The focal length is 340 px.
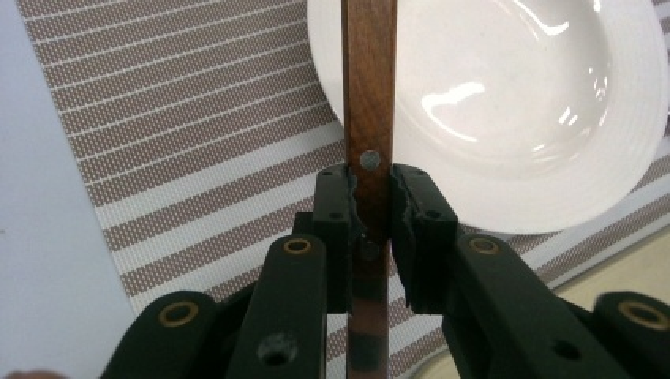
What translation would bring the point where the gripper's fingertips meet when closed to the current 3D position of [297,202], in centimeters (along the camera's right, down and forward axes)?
(-2.9, 0.1, 6.8)

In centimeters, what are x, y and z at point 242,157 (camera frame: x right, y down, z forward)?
(-4.8, -1.7, 17.9)

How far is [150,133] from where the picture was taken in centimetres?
17.3

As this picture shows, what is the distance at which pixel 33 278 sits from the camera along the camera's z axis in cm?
15.3

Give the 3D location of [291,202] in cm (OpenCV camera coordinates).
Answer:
(-2.2, 0.7, 18.0)

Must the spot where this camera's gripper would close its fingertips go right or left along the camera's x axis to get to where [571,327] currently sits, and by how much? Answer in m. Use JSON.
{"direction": "right", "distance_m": 0.026}

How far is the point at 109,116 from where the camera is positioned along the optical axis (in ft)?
0.559

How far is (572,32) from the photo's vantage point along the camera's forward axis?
0.212 m

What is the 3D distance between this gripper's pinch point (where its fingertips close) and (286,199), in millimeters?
76

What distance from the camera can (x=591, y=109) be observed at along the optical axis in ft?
0.658

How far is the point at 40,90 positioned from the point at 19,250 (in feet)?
0.252

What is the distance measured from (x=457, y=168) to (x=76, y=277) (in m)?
0.190

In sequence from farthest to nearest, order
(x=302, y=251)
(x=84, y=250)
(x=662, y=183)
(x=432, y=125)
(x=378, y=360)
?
(x=662, y=183)
(x=432, y=125)
(x=84, y=250)
(x=378, y=360)
(x=302, y=251)

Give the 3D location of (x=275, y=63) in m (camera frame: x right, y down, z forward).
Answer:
(-0.032, -0.070, 0.191)

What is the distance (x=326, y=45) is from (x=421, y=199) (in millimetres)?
109

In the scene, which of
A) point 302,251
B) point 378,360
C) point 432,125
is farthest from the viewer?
point 432,125

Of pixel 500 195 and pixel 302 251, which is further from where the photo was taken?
pixel 500 195

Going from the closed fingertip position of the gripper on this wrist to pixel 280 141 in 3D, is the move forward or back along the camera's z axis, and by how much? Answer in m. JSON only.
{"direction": "forward", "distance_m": 0.072}

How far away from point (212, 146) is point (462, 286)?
0.146 m

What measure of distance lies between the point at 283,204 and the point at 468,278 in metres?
0.125

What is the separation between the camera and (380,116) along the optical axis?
0.094 meters

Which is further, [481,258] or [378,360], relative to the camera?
[378,360]

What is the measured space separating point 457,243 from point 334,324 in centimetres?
11.7

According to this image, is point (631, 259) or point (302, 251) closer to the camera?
point (302, 251)

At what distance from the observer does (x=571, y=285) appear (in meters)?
0.200

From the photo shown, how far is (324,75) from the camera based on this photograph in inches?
6.25

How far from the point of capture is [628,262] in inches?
8.27
